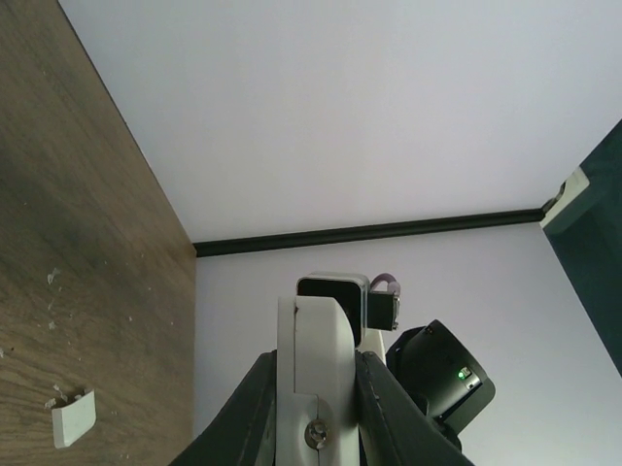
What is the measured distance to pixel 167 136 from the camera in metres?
0.652

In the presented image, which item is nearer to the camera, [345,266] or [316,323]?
[316,323]

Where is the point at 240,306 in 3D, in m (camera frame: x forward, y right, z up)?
(0.914, -0.179, -0.168)

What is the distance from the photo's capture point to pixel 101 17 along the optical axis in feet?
1.541

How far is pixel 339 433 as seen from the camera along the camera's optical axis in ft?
0.256

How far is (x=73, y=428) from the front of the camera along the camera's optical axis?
345 millimetres

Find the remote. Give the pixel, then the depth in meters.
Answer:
(319, 359), 0.083 meters

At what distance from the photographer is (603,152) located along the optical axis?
2.431 meters

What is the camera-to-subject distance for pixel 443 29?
550mm

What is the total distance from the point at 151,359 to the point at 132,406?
3.44 inches

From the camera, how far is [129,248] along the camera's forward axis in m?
0.538

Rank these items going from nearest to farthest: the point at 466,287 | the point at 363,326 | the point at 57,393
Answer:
the point at 363,326 < the point at 57,393 < the point at 466,287

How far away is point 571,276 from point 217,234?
273.7 centimetres

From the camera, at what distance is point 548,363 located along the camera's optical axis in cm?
85.5

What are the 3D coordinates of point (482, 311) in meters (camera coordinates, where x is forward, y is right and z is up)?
(0.917, 0.405, -0.181)

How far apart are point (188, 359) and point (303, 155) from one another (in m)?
0.463

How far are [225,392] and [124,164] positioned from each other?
1.700 ft

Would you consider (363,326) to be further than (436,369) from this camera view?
No
